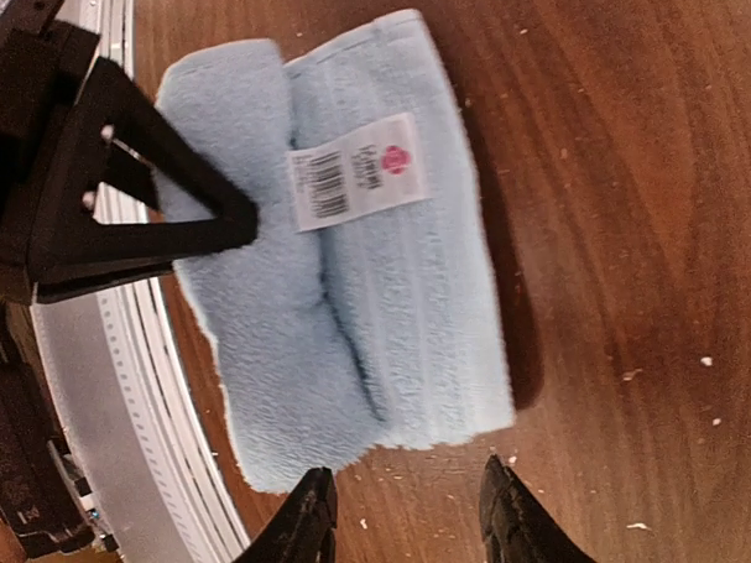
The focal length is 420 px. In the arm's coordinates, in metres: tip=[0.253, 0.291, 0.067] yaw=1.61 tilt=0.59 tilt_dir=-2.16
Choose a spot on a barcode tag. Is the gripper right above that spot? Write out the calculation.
Barcode tag: at (366, 172)
Spot straight below the gripper: (469, 421)
Offset right in the picture: about -0.035 m
Offset up in the picture: about 0.081 m
Picture right, in the arm's axes = (cos(yaw), sin(yaw)) = (cos(1.61), sin(1.61)) = (-0.039, 0.999)
Picture up, in the arm's axes = (-sin(yaw), cos(yaw)) = (-0.999, -0.039)
Move = offset right * picture right + offset up * picture up = -0.035 * (-0.039, 0.999) + 0.081 * (-0.999, -0.039) = (-0.080, -0.038) m
New position = tip + move = (0.253, 0.291) + (-0.080, -0.038) = (0.173, 0.253) m
Distance to move = sqrt((-0.080)^2 + (-0.038)^2) = 0.089 m
Lined up (within 0.02 m)? 0.089 >= 0.02, so no
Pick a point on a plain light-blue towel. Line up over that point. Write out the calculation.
Plain light-blue towel: at (353, 333)
Spot straight below the gripper: (469, 421)
Offset right in the picture: about -0.041 m
Offset up in the picture: about 0.027 m
Picture right, in the arm's axes = (cos(yaw), sin(yaw)) = (cos(1.61), sin(1.61)) = (-0.039, 0.999)
Picture up, in the arm's axes = (-sin(yaw), cos(yaw)) = (-0.999, -0.039)
Move = offset right * picture right + offset up * picture up = -0.041 * (-0.039, 0.999) + 0.027 * (-0.999, -0.039) = (-0.025, -0.042) m
New position = tip + move = (0.253, 0.291) + (-0.025, -0.042) = (0.228, 0.249) m
Distance to move = sqrt((-0.025)^2 + (-0.042)^2) = 0.049 m
Already lined up (within 0.02 m)? 0.049 >= 0.02, so no
